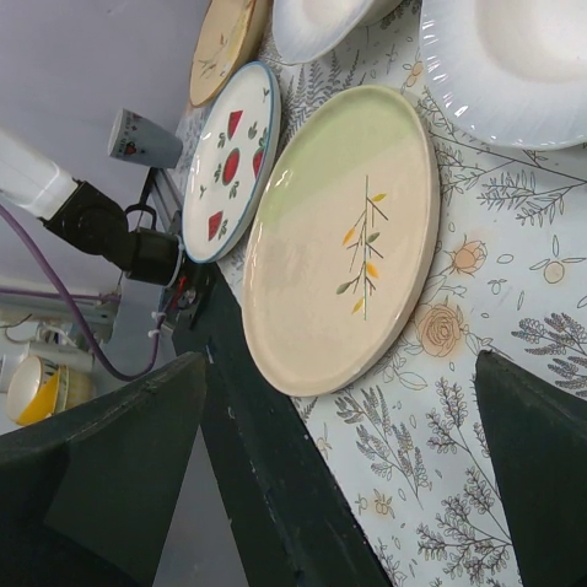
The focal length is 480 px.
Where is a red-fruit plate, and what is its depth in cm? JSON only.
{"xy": [238, 140], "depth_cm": 49.6}
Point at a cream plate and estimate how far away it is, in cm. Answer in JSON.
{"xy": [348, 215], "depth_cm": 31.4}
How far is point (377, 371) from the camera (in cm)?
27.4
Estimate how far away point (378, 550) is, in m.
0.247
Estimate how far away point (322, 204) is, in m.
0.342
